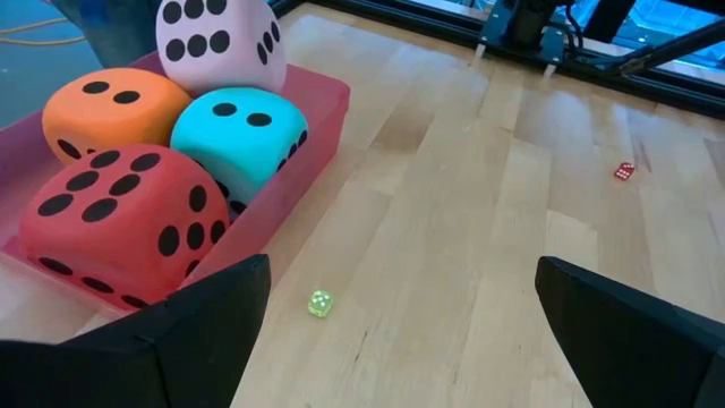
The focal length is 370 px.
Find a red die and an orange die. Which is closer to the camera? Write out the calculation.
Red die: pixel (125, 221), depth ≈ 18.3 cm
Orange die: pixel (117, 108), depth ≈ 24.9 cm
Depths: 18.3 < 24.9
Closer: red die
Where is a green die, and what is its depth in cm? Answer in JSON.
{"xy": [321, 300], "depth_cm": 26.2}
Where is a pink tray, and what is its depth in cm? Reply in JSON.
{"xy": [315, 92], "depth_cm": 33.3}
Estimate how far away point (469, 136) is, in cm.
40.8
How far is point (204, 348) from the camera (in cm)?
7.3
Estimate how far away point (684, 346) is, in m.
0.062
